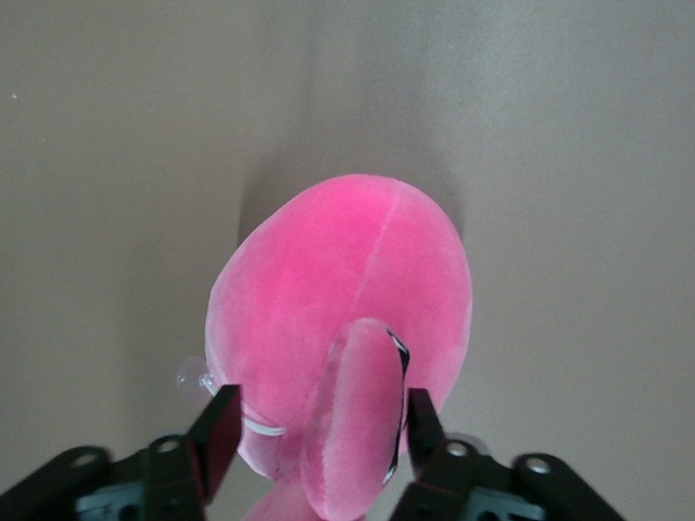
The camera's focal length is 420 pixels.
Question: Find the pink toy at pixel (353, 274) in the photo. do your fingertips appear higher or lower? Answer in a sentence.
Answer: The fingertips are lower in the photo.

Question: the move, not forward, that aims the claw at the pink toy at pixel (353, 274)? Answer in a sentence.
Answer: Depth aside, aligning with the pink toy at pixel (353, 274) needs a move of 1.1 cm right and 5.8 cm up.

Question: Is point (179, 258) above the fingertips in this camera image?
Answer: Yes.

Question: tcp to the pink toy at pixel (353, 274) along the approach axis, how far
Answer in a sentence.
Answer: Only counting the approach direction, the pink toy at pixel (353, 274) is forward of the fingertip plane by 1.1 cm.

